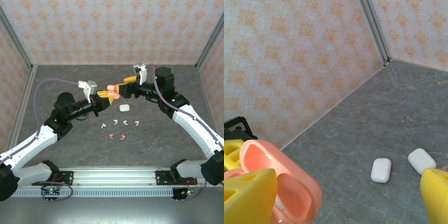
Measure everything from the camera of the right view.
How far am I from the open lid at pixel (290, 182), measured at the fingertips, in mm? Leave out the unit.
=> 31
